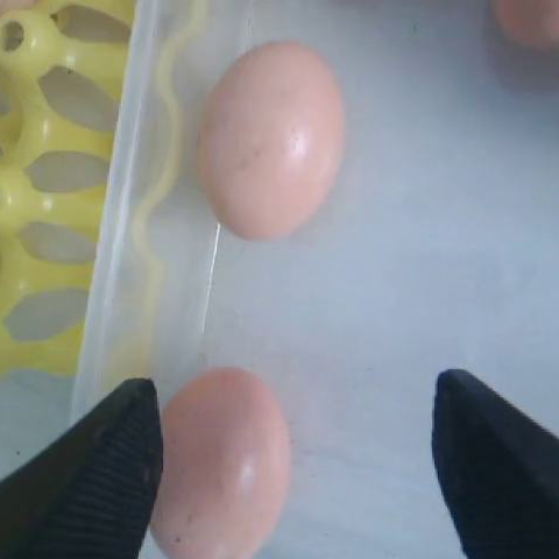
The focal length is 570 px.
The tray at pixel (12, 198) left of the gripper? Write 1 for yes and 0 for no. 1
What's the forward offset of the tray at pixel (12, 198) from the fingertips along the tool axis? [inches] 2.6 inches.
